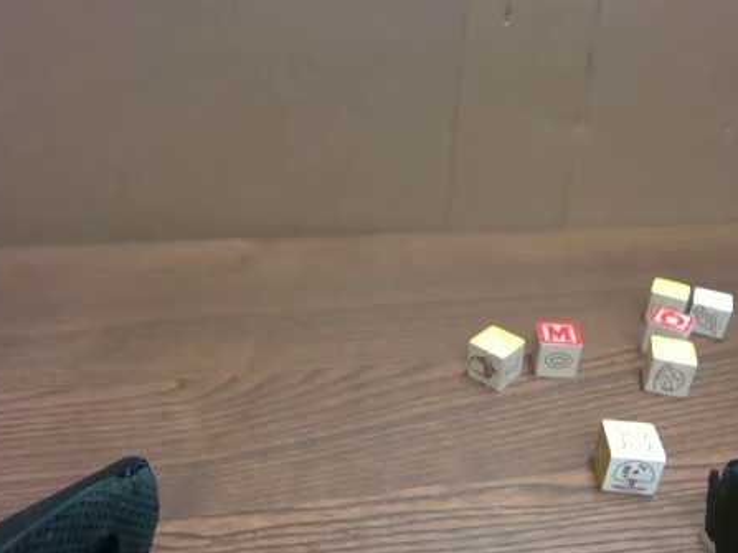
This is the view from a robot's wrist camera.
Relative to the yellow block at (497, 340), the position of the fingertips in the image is lower.
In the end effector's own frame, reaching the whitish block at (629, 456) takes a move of 4.4 inches right, 5.3 inches down and 6.1 inches forward.
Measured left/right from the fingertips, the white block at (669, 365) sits 6.7 inches right.
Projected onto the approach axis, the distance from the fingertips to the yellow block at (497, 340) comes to 10.2 inches.
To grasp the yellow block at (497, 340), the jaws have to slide right.
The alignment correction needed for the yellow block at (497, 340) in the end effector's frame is 2.0 inches right and 4.9 inches down.
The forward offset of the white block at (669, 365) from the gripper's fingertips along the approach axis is 9.7 inches.
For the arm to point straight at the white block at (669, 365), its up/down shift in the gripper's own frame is 5.3 inches down.
